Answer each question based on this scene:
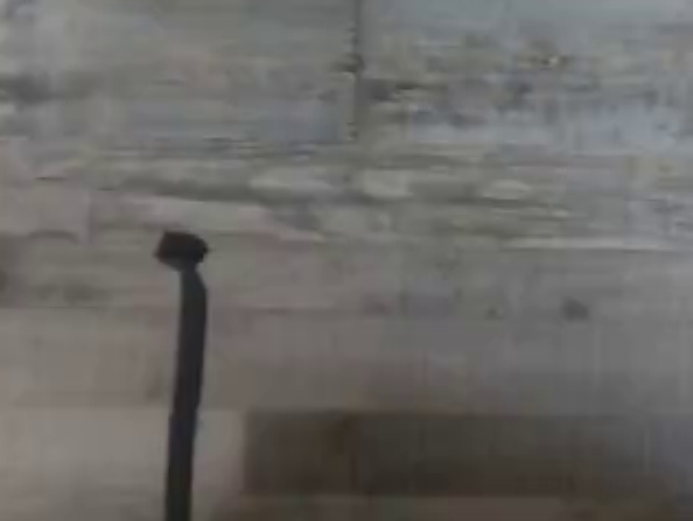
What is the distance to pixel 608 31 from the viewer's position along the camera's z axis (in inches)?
35.14

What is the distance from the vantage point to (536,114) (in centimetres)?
89.4

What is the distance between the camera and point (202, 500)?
90.9 cm

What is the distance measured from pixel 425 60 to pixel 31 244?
0.977ft

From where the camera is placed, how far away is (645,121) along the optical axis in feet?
2.916

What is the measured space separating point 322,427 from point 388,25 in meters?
0.279

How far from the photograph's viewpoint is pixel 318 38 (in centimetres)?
90.8

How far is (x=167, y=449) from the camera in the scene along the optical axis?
911 millimetres

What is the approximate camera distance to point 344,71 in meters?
0.906

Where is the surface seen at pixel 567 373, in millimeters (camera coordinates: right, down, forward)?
(150, 76, 889)

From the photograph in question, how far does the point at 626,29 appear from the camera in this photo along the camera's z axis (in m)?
0.892

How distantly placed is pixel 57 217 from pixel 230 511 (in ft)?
0.761

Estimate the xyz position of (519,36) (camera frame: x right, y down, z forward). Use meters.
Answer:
(0.119, -0.155, 0.897)

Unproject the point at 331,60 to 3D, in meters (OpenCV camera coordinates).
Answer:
(-0.011, -0.138, 0.907)

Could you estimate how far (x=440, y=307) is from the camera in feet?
2.942

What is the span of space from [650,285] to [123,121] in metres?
0.379

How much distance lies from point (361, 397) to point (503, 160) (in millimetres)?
188

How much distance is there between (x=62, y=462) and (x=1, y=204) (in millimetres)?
181
